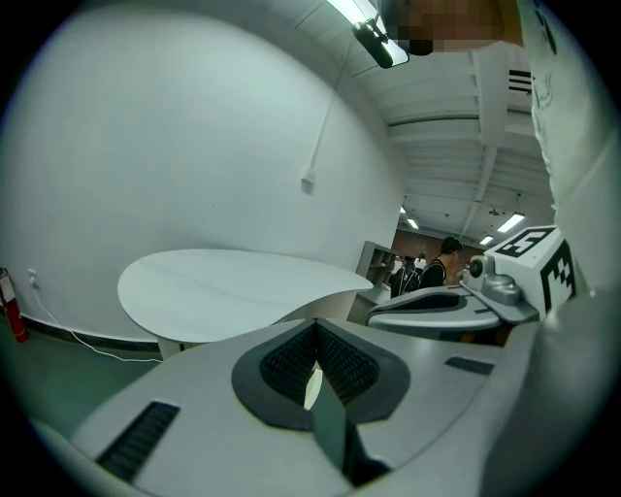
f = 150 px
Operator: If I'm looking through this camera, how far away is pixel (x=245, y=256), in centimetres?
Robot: That's 73.8 cm.
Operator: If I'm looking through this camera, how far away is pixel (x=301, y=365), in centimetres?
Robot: That's 8.0 cm.
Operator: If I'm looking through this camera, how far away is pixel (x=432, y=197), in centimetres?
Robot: That's 280.1 cm.
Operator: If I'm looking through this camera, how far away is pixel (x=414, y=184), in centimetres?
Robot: That's 262.1 cm.
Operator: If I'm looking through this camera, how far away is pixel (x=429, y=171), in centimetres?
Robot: That's 198.4 cm.
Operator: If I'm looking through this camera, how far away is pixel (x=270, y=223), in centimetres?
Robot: That's 88.6 cm.
